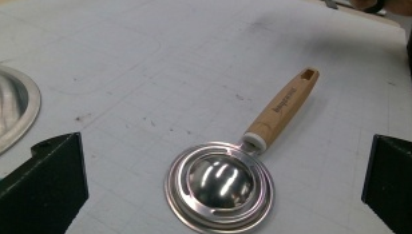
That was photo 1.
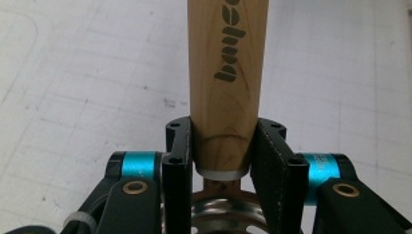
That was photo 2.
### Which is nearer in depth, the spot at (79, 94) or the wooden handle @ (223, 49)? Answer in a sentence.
Looking at the spot at (79, 94) and the wooden handle @ (223, 49), what sits nearer the lens is the wooden handle @ (223, 49).

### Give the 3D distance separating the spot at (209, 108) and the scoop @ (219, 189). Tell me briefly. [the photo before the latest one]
Straight-line distance, the spot at (209, 108) to the scoop @ (219, 189): 9.1 centimeters.

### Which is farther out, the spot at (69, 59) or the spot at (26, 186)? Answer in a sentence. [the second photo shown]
Ranking the spot at (69, 59) and the spot at (26, 186) by depth, the farther comes out as the spot at (69, 59).

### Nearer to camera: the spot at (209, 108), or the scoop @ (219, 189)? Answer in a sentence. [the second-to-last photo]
When the spot at (209, 108) and the scoop @ (219, 189) are compared by distance to the camera, the closer is the scoop @ (219, 189).

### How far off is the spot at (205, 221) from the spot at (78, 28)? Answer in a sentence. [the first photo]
The straight-line distance between the spot at (78, 28) and the spot at (205, 221) is 28.9 centimeters.

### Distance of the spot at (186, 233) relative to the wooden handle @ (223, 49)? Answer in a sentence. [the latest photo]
The 3D distance between the wooden handle @ (223, 49) and the spot at (186, 233) comes to 5.2 centimeters.

